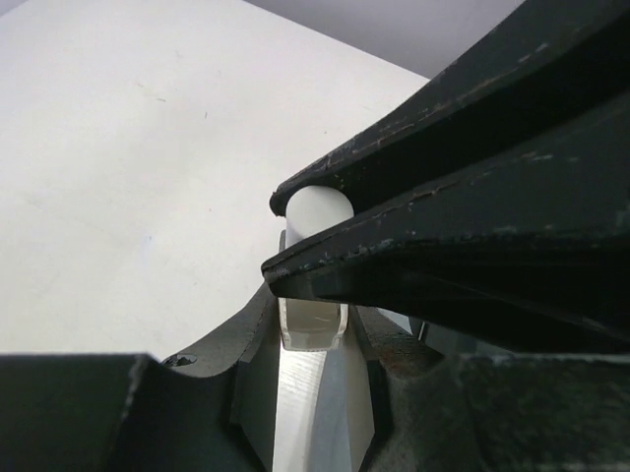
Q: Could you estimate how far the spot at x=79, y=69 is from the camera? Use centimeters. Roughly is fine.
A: 55 cm
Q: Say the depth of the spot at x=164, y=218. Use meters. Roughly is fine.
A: 0.46 m
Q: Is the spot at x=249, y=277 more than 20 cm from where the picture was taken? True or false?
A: true
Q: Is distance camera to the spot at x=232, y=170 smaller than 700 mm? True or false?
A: true
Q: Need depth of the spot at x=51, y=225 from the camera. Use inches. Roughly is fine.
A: 17 in
